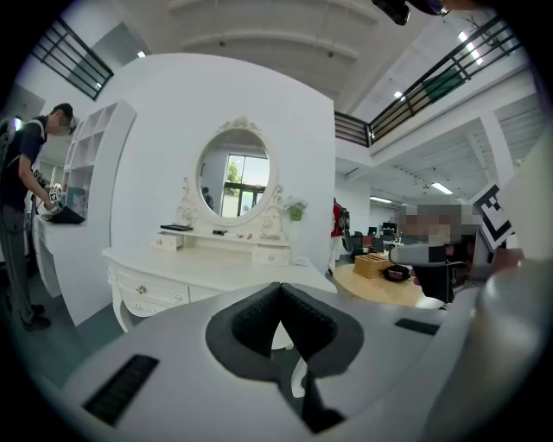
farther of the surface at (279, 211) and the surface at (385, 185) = the surface at (385, 185)
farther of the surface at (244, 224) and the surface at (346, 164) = the surface at (346, 164)
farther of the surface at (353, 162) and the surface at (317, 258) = the surface at (353, 162)
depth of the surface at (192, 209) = 72 cm
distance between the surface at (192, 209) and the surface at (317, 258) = 85 cm
